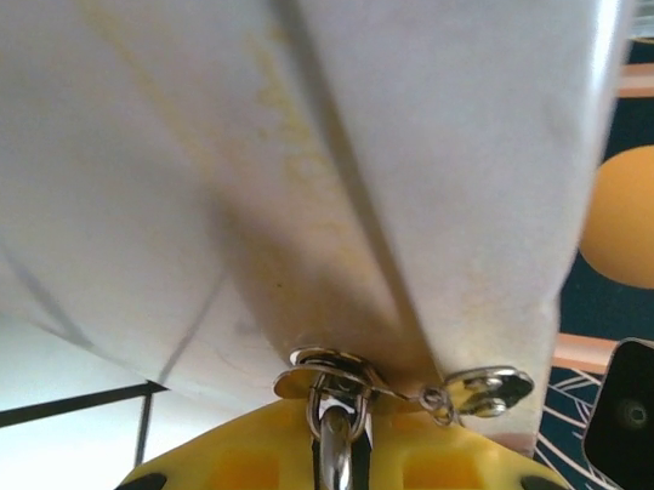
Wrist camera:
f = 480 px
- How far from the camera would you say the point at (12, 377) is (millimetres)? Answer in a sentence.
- In camera coordinates, the point at (12, 377) has a depth of 114 millimeters.
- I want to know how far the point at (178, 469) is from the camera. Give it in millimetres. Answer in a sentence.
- From where the picture was taken, the point at (178, 469) is about 66 millimeters away.
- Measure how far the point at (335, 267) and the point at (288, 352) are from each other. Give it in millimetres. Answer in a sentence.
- From the point at (335, 267) to the point at (288, 352) it is 27 millimeters.
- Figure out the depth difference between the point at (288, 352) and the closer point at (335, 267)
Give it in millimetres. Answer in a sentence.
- The offset in depth of the point at (288, 352) relative to the point at (335, 267) is 21 millimeters.
